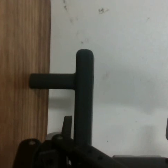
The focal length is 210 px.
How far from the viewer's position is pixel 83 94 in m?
0.17

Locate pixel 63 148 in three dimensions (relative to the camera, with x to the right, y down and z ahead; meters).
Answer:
(-0.011, 0.036, 0.119)

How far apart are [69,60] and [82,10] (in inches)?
2.46

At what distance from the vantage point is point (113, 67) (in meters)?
0.25

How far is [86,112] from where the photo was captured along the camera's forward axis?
16.8 centimetres

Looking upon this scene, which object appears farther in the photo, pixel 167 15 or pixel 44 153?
pixel 167 15

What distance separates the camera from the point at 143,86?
24.2 cm

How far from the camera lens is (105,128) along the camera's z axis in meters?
0.25

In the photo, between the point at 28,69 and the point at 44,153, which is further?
the point at 28,69

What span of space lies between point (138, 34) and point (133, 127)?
0.11m

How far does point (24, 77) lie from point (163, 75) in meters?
0.15

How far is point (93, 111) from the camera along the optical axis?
250mm

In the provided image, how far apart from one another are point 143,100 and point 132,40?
0.235 ft

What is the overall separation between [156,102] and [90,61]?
0.11m

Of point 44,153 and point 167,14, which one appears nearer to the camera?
point 44,153

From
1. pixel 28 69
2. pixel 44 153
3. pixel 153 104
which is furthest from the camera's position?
pixel 153 104

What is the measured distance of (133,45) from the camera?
247mm

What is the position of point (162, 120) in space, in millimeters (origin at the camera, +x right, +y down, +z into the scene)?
(86, 41, 237)

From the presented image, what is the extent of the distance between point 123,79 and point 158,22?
0.249 feet

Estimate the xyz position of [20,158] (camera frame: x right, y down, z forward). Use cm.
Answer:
(-3.2, 3.7, 10.6)

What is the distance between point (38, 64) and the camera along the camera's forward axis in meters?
0.22

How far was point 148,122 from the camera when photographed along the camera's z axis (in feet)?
0.78

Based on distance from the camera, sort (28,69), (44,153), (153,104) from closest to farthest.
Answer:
(44,153) → (28,69) → (153,104)
